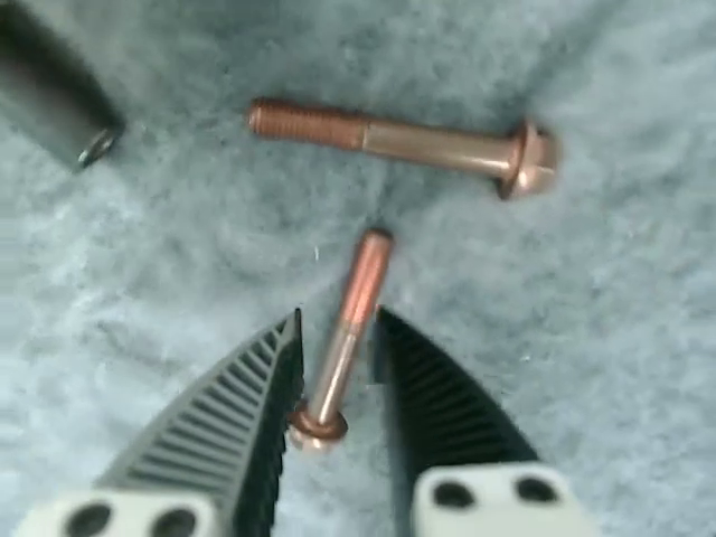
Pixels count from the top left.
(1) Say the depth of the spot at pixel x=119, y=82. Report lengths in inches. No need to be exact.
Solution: 5 in
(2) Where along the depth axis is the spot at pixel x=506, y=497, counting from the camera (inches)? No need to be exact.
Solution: 3 in
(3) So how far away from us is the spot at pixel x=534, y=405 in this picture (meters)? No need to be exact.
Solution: 0.16 m
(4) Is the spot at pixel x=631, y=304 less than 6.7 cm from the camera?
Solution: no
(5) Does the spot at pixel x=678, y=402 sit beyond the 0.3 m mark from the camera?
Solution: no
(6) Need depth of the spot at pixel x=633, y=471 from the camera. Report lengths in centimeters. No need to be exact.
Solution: 18 cm
